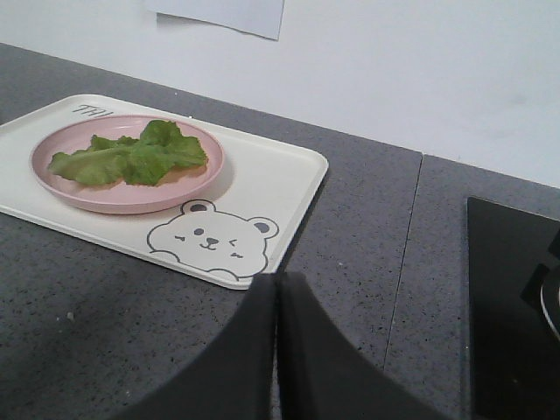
farthest of the surface at (222, 283) and the surface at (262, 166)	surface at (262, 166)
farthest of the surface at (176, 304) and the surface at (472, 78)	surface at (472, 78)
farthest of the surface at (98, 127) and the surface at (304, 111)	surface at (304, 111)
distance between the surface at (304, 111) and the surface at (413, 198) (cm)	23.3
the surface at (176, 304) → the surface at (98, 127) length (cm)	28.7
